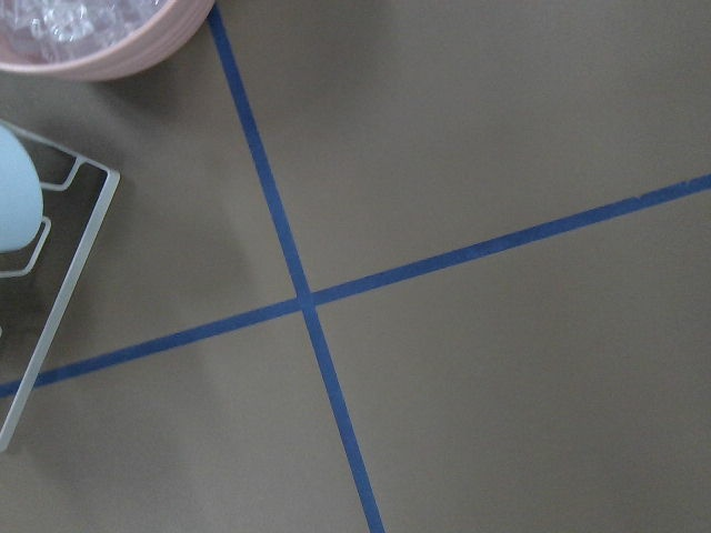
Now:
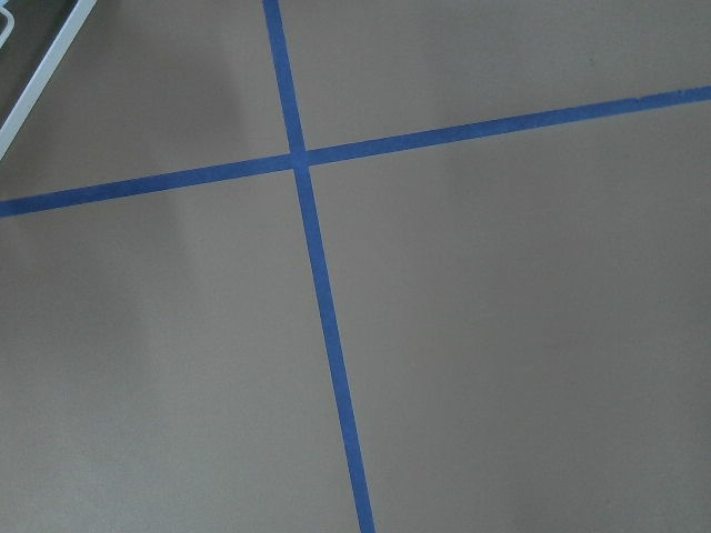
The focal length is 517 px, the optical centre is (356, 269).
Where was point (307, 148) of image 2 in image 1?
[311, 290]
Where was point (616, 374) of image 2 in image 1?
[647, 477]
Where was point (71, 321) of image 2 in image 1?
[126, 465]
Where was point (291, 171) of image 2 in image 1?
[300, 312]
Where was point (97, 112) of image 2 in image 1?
[127, 283]
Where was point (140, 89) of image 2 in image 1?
[161, 258]
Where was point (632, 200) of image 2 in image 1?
[644, 300]
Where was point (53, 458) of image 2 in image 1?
out of view
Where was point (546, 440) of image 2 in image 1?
out of view
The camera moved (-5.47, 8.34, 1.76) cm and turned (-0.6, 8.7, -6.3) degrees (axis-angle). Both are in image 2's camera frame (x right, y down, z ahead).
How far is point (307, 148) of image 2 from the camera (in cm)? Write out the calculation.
In image 1: (311, 290)
Lens distortion: small
Corrected for the turn = (311, 290) rotated by (0.6, -8.7, 6.3) degrees = (229, 275)
Parallax in y = 275 - 148 = 127 px
Pixels from centre = 275 - 269 = 6 px
Depth = (focal length * move down - pixels from centre * move ahead) / parallax = (517 * 8.34 - 6 * 1.76) / 127 = (4311.78 - 10.56) / 127 = 4301.22 / 127 = 33.9 cm
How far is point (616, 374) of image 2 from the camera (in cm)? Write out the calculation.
In image 1: (647, 477)
Lens distortion: small
Corrected for the turn = (647, 477) rotated by (0.6, -8.7, 6.3) degrees = (528, 482)
Parallax in y = 482 - 374 = 108 px
Pixels from centre = 482 - 269 = 213 px
Depth = (focal length * move down - pixels from centre * move ahead) / parallax = (517 * 8.34 - 213 * 1.76) / 108 = (4311.78 - 374.88) / 108 = 3936.9 / 108 = 36.5 cm
